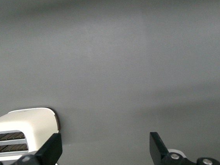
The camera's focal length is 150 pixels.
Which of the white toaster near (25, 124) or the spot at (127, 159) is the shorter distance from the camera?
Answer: the white toaster near (25, 124)
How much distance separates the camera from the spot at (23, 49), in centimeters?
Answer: 61.1 centimeters
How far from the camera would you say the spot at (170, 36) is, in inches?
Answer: 20.6 inches
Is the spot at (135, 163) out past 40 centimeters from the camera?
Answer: yes
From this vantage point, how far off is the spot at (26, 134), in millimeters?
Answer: 481 millimeters
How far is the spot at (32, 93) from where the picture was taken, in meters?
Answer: 0.638 meters
